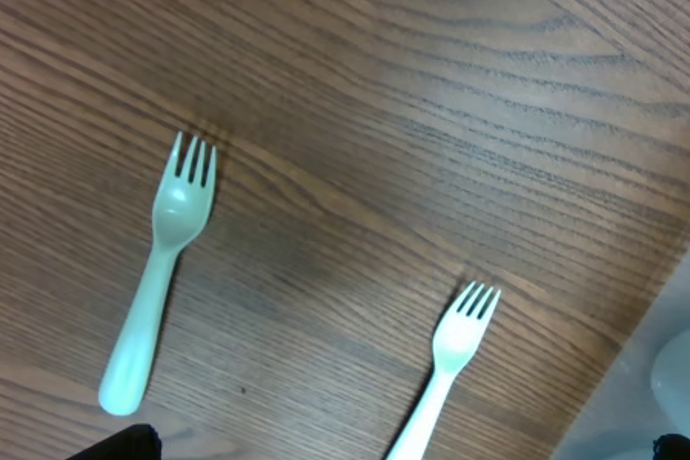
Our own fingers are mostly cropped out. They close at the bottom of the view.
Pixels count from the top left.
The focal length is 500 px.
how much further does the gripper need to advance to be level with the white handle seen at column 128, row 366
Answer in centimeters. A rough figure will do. 14
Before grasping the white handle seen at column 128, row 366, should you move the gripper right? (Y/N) N
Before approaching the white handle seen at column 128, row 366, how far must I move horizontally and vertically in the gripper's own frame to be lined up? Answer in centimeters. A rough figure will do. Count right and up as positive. -15, -9
